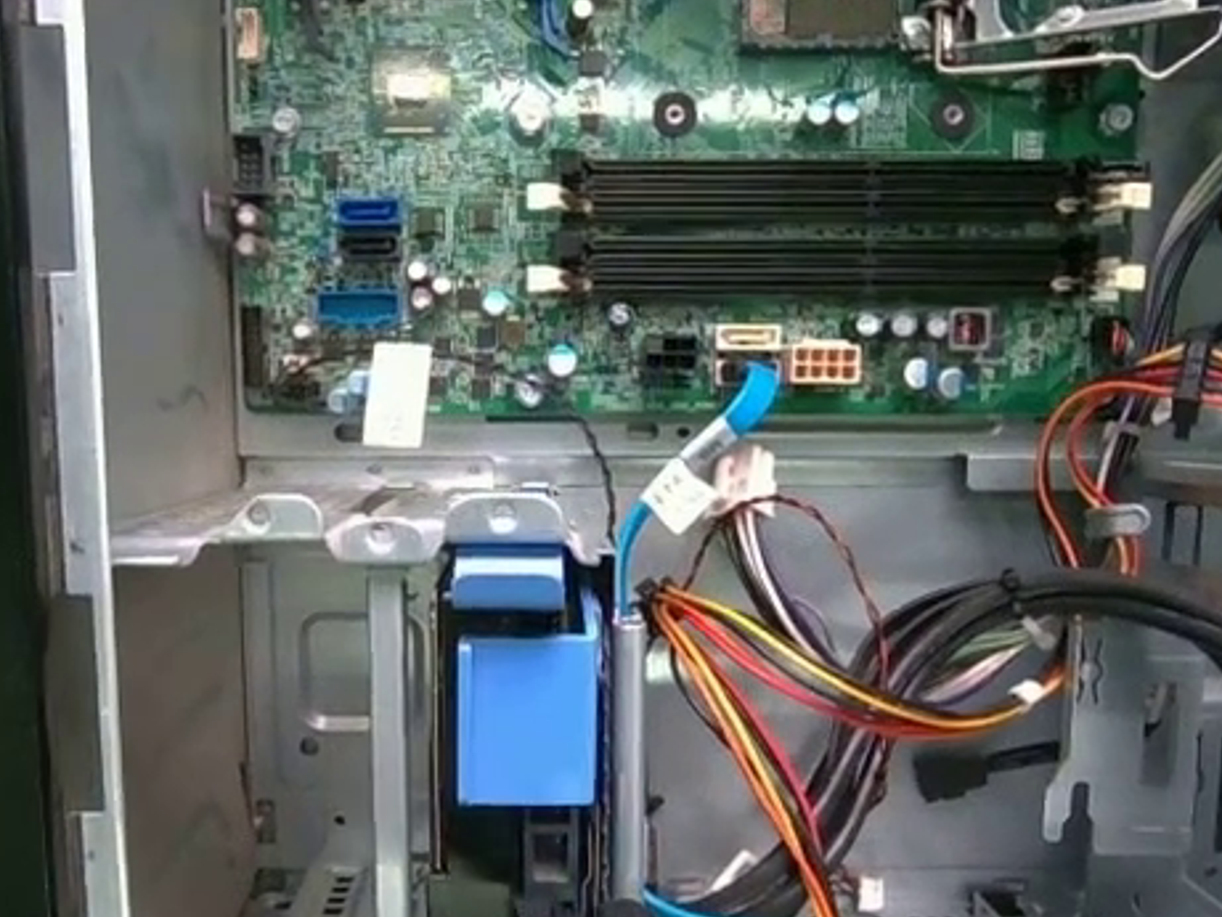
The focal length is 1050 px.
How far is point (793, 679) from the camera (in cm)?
23.9
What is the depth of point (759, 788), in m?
0.242
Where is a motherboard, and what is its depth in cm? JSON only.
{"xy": [624, 147], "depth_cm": 28.5}
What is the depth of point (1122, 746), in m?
0.260
